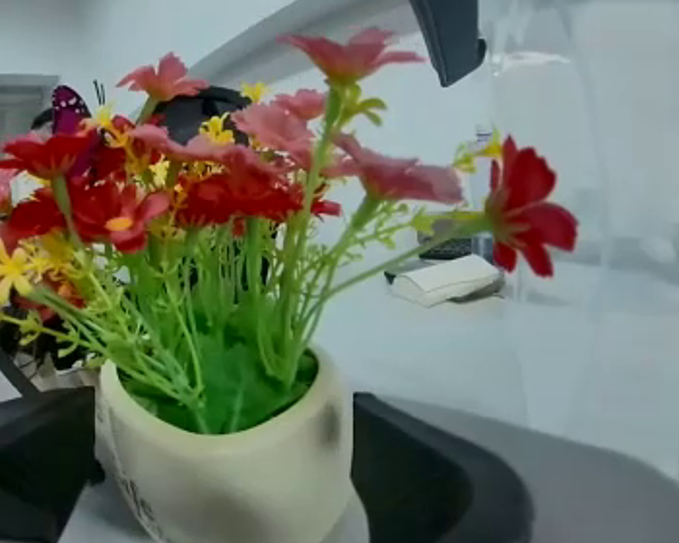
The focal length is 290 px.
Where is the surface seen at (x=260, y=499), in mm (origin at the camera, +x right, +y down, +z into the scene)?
(-19, 74, 81)

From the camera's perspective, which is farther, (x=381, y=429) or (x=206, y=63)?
(x=206, y=63)

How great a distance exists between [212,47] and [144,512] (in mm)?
1310

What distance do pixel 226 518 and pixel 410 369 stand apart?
0.210m

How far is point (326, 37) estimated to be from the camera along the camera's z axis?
85.4cm

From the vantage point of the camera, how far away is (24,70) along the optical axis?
1009 mm

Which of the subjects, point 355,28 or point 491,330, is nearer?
point 491,330

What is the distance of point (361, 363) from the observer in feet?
0.907

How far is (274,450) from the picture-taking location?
0.082 metres

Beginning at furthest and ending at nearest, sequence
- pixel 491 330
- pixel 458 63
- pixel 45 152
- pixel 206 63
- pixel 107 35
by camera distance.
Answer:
pixel 107 35
pixel 206 63
pixel 491 330
pixel 458 63
pixel 45 152

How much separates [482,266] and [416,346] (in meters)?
0.220

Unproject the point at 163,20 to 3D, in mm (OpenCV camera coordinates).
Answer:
(-712, -1215, 936)

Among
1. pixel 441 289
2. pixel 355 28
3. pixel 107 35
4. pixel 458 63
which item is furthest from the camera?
pixel 107 35

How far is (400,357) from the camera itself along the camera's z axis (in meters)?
0.285

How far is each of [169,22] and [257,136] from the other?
5.017 feet

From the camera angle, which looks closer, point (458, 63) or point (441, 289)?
point (458, 63)

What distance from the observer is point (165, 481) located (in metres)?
0.073

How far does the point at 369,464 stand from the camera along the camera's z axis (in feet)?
0.266

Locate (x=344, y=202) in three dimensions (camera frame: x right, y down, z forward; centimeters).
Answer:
(2.2, -22.9, 100.0)

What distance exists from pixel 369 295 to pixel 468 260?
170 mm

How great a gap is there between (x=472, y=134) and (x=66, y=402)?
3.071 feet

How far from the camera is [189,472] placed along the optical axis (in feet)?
0.238

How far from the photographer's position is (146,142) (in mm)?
69
